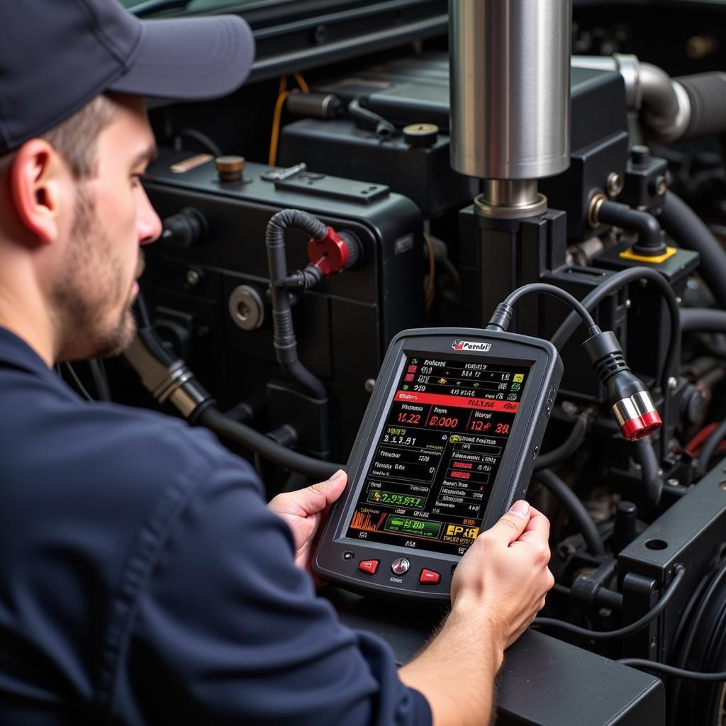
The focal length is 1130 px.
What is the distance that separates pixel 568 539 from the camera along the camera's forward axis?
160 cm

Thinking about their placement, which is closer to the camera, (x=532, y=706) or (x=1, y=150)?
(x=1, y=150)

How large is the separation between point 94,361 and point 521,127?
2.38 ft

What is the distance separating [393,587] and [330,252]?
51cm

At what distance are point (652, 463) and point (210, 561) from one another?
2.92 ft

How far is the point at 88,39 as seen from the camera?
82 centimetres

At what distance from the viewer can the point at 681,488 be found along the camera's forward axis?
5.01ft

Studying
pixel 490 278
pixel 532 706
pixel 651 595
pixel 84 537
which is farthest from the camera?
pixel 490 278

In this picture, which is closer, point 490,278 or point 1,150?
point 1,150

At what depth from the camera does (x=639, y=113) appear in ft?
6.46

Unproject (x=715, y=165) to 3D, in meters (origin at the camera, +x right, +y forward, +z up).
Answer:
(0.79, 2.52, 0.44)

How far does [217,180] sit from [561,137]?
0.54m

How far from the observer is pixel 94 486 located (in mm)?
713

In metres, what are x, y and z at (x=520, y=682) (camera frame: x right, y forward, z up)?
(0.14, 1.02, -0.29)

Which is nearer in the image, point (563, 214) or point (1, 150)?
point (1, 150)

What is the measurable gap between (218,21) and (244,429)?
0.69 meters

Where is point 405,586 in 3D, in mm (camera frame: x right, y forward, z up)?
(42, 1098, -217)

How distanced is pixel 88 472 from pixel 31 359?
123 millimetres

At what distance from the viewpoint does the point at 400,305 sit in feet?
5.02

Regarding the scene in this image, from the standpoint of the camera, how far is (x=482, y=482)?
113 cm

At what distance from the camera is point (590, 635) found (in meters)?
1.21

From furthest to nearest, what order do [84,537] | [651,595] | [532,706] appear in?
[651,595]
[532,706]
[84,537]

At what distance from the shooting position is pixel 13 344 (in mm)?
791
